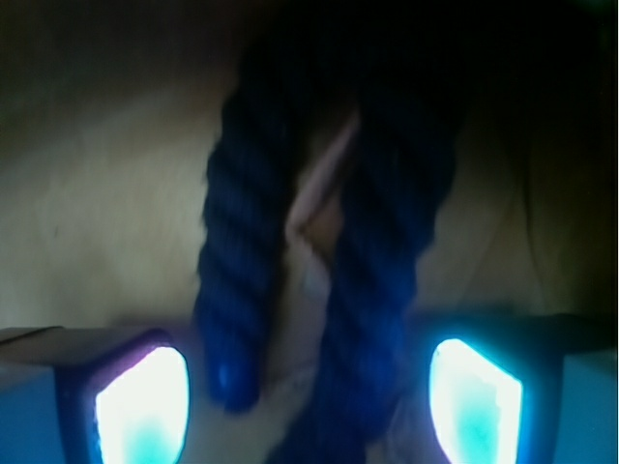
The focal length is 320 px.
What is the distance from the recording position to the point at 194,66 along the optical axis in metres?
0.08

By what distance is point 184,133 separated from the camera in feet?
0.28

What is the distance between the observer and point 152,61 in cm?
8.2

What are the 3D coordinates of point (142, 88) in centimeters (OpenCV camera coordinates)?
(-4.1, -4.0, 8.4)

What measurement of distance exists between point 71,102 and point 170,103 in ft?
0.10

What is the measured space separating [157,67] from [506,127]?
92 millimetres

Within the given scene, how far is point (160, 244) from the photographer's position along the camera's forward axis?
9.1cm

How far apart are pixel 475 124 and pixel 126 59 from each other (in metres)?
0.09

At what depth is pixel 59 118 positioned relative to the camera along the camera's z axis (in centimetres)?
8.5

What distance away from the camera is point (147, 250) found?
9.1 centimetres

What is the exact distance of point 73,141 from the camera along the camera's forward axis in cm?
8.6

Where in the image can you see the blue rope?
[372, 266]

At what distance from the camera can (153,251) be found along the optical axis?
0.09 m

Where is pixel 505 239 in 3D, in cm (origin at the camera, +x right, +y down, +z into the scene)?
(5.5, 0.1, 8.1)
